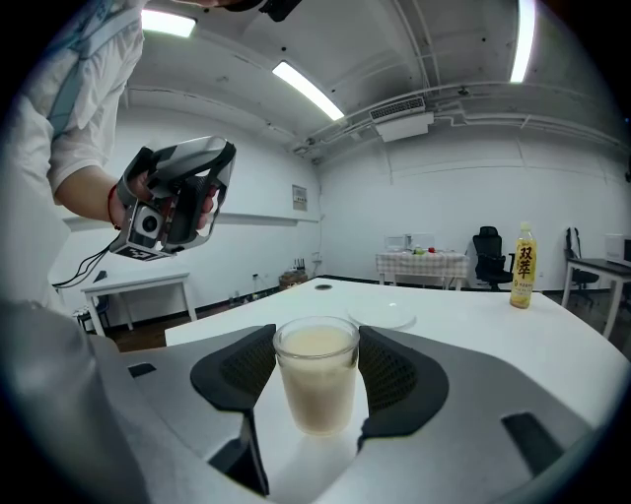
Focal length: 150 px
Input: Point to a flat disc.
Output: (386, 314)
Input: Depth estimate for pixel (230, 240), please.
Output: Approximately 2.24 m.
